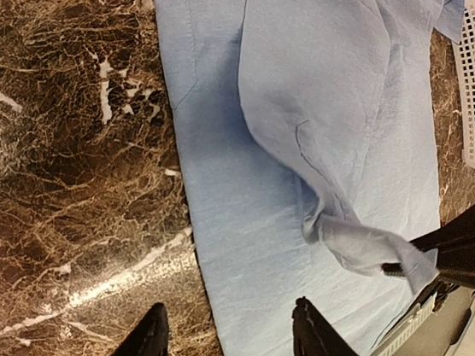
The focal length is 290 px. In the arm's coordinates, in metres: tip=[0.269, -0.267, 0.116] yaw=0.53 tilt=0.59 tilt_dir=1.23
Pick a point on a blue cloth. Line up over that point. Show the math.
Blue cloth: at (296, 54)
Going straight down, the gripper lands at: (159, 236)
Error right in the picture ≈ 0.108 m
Error up in the picture ≈ 0.129 m
Picture right, in the arm's axes = (cos(yaw), sin(yaw)) = (cos(0.53), sin(0.53)) = (0.863, 0.506)
Picture up, in the arm's axes = (-sin(yaw), cos(yaw)) = (-0.506, 0.863)
Move = error right * picture right + error up * picture up = 0.108 * (0.863, 0.506) + 0.129 * (-0.506, 0.863) = (0.028, 0.166) m
New position = tip + move = (0.269, -0.267) + (0.028, 0.166) = (0.297, -0.101) m
Distance to move = sqrt(0.028^2 + 0.166^2) = 0.168 m
Lined up before the move (within 0.02 m)? 0.168 >= 0.02, so no
